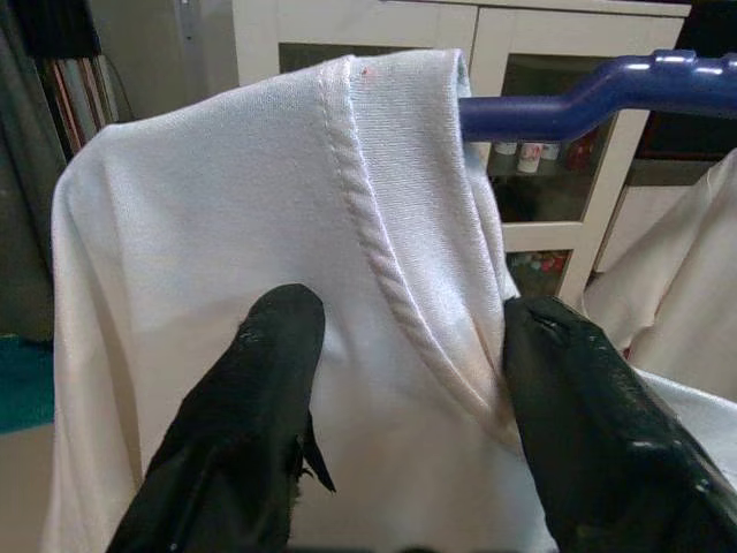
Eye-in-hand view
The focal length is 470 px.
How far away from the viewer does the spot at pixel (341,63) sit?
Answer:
approximately 8.4 cm
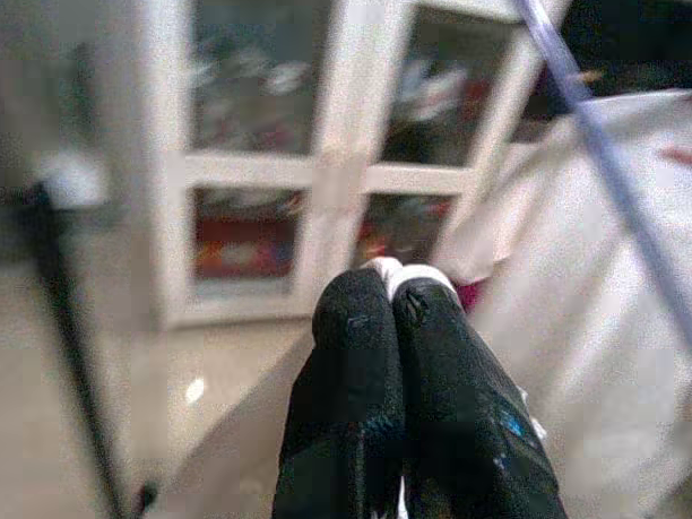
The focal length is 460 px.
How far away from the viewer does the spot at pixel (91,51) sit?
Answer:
approximately 96.2 cm
